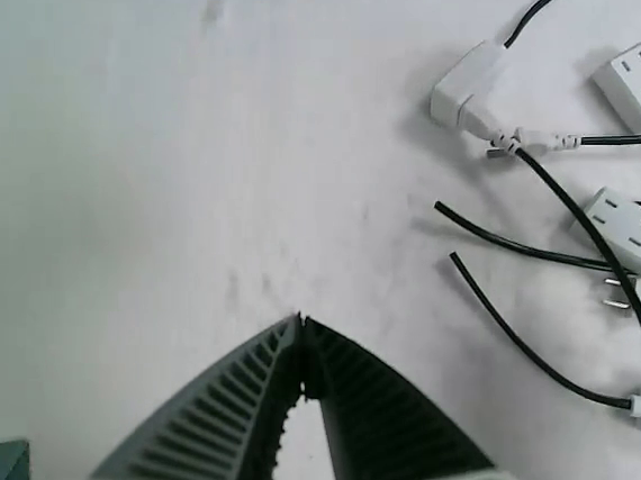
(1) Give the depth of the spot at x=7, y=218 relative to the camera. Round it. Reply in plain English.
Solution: The spot at x=7, y=218 sits about 33 cm away.
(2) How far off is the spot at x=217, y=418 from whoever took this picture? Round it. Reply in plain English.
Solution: Approximately 9 cm.
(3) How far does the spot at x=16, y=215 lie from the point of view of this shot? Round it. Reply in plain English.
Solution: Looks like 33 cm.
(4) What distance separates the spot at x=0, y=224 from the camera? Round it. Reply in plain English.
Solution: Somewhere near 33 cm.
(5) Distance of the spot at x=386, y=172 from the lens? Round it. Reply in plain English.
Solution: It's about 32 cm away.
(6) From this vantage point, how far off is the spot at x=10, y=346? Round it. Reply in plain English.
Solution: I'd estimate 32 cm.
